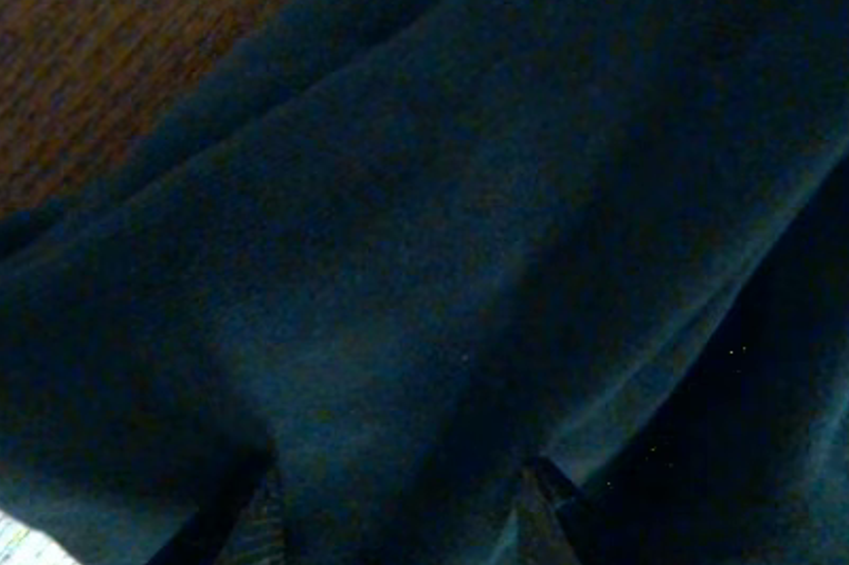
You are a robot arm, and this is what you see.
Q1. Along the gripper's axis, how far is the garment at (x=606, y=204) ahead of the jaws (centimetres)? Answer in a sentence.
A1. Along where the gripper points, the separation between its tips and the garment at (x=606, y=204) is 3 centimetres.

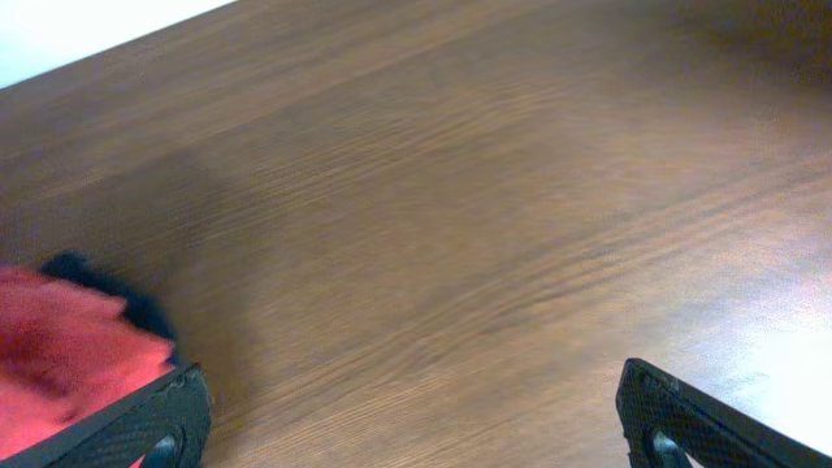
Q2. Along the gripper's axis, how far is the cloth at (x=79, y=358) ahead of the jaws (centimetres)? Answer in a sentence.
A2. Along where the gripper points, the separation between its tips and the cloth at (x=79, y=358) is 12 centimetres.

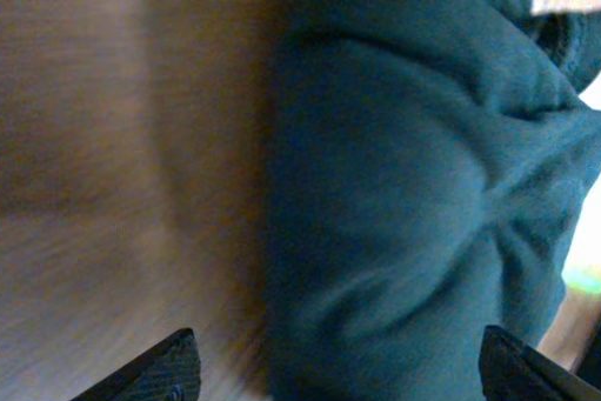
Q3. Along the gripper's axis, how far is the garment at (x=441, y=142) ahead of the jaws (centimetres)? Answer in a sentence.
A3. Along where the gripper points, the separation between its tips and the garment at (x=441, y=142) is 4 centimetres.

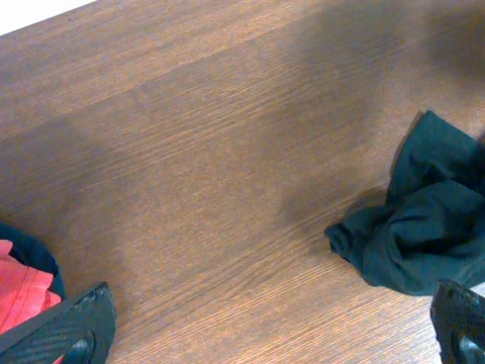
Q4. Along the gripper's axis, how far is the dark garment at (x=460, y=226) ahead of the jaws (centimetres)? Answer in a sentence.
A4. Along where the gripper points, the separation between its tips and the dark garment at (x=460, y=226) is 21 centimetres.

